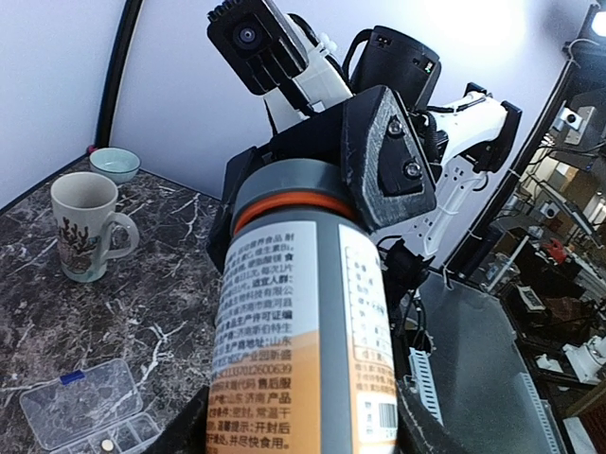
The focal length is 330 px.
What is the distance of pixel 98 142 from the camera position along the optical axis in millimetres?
725

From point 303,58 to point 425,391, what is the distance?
547 mm

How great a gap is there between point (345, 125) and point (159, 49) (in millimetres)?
717

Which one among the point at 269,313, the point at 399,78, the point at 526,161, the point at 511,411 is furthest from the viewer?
the point at 526,161

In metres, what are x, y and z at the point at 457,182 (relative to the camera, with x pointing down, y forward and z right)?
(-0.075, 0.480, 0.264)

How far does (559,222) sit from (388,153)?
16.973 ft

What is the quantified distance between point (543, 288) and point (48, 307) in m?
3.957

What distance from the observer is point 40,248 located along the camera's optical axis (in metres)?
0.403

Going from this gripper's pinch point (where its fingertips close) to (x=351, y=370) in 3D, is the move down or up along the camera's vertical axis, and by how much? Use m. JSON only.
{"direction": "up", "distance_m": 0.021}

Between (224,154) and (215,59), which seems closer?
(215,59)

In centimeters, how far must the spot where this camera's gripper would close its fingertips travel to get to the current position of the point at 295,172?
7.3

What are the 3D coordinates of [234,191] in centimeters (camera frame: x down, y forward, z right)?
(-1.6, 14.0, -2.7)

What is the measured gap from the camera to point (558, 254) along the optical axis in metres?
2.982

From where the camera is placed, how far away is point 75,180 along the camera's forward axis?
0.374m

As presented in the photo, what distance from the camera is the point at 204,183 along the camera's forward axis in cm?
79.5

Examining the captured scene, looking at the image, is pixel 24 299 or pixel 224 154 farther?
pixel 224 154

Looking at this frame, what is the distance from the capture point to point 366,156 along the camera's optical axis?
0.350 feet

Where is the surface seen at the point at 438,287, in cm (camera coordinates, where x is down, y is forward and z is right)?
(15.8, 81.1, 38.8)

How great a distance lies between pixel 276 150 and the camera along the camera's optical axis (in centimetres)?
17.5

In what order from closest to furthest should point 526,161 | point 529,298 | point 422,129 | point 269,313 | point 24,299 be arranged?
point 269,313 < point 422,129 < point 24,299 < point 526,161 < point 529,298

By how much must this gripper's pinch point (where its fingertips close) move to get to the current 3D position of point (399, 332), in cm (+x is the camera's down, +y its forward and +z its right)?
(14.9, 49.7, 20.0)

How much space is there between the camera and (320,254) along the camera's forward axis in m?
0.086

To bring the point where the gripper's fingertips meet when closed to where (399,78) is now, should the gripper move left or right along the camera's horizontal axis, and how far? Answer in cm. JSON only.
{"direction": "right", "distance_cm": 7.4}

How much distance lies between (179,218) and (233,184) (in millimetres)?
517

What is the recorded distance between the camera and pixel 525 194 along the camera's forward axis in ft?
2.402

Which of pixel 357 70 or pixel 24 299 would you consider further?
pixel 24 299

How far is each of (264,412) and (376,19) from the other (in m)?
0.724
